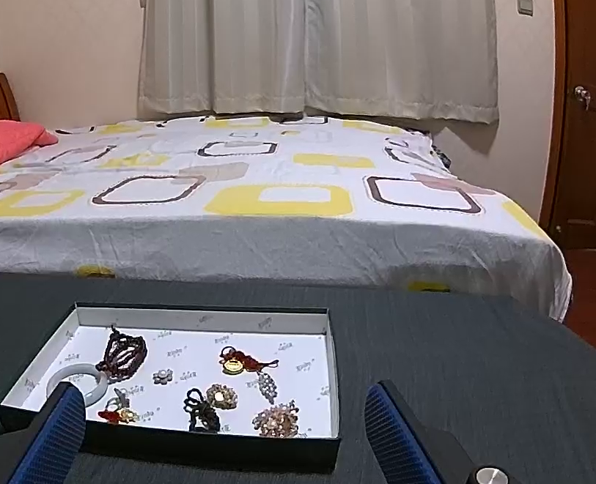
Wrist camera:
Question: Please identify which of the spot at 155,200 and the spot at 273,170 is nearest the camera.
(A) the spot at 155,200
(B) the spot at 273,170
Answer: A

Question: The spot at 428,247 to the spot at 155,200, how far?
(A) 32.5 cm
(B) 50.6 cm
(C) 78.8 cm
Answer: B

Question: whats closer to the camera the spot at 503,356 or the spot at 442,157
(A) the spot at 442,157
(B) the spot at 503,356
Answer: B

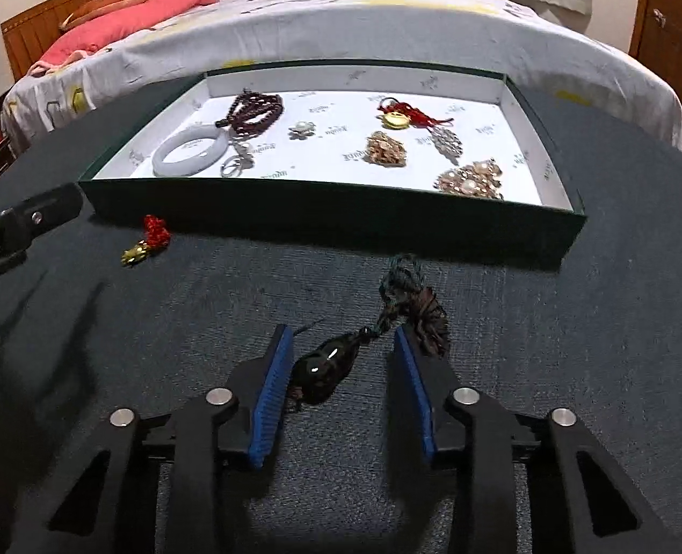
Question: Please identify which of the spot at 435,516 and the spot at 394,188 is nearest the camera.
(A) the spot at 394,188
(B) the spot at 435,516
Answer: B

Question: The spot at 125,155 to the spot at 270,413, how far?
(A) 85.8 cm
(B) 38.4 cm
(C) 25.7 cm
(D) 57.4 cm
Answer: C

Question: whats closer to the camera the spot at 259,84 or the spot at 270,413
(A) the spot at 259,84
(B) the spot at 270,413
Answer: B

